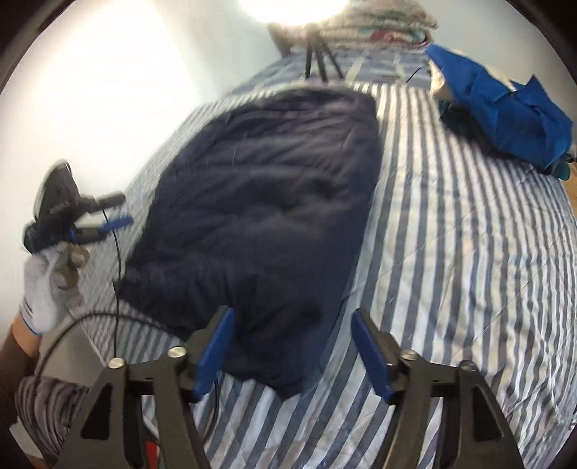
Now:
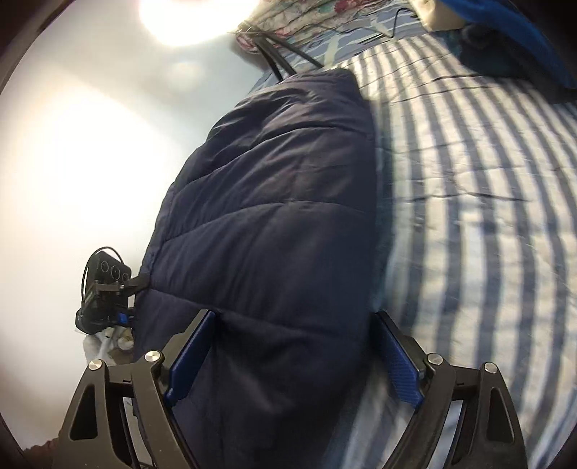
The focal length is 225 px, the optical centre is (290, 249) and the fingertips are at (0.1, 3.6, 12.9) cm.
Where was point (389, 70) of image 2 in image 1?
[396, 106]
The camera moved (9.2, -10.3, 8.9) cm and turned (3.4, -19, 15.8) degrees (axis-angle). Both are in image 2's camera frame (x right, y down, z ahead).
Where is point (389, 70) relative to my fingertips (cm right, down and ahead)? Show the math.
Match in image 1: (396, 106)
Lens distortion: too large to triangulate
Depth by eye: about 17.1 cm
Right of the camera: about 11.1 cm
Down from the camera: about -20.0 cm
Offset = (right, down, depth) - fingertips = (11.1, -20.0, 17.1) - (0.1, 3.6, 12.9) = (11.0, -23.6, 4.2) cm
Between the fingers? no
